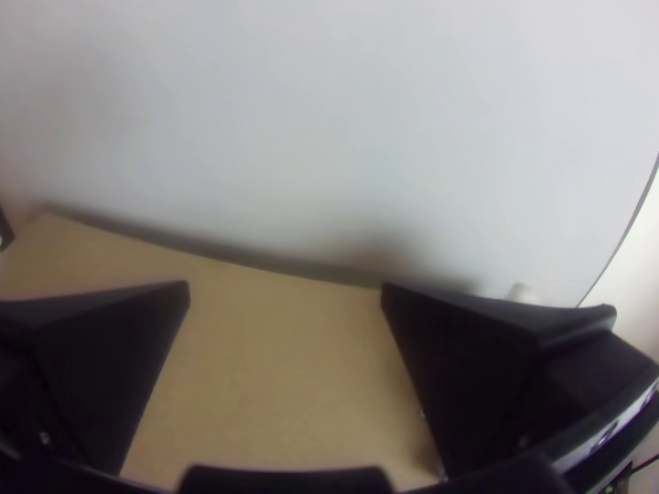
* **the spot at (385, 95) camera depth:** 44.2 cm.
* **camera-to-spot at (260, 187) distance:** 59.4 cm.
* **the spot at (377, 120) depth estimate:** 47.3 cm.
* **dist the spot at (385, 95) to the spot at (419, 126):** 7.6 cm.
